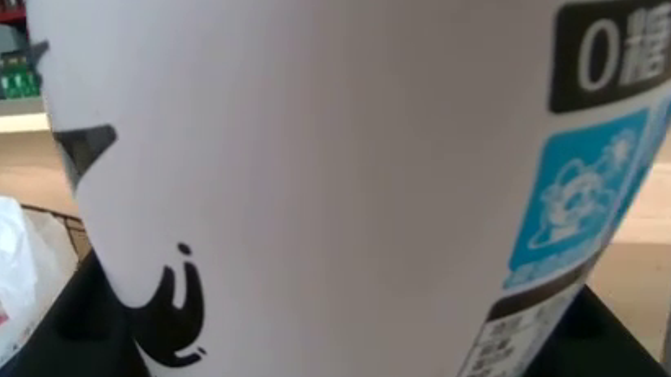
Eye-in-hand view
**what is distance of pixel (456, 232) to the camera
(Unit: cm) Just the number.**
5.5

**what is distance of pixel (123, 201) to the camera
(Unit: cm) Just the number.**
5.8

**what is distance of pixel (260, 315) to the camera
(Unit: cm) Just the number.**
5.9

**what is distance of pixel (510, 312) to the camera
(Unit: cm) Just the number.**
6.4

**what is distance of pixel (113, 235) to the camera
(Unit: cm) Just the number.**
6.3

**what is distance of pixel (296, 330) to the camera
(Unit: cm) Just the number.**
6.0

**In three-dimensional space, how far apart are pixel (123, 201) and pixel (296, 330) (cm)? Just the number.**
2.4

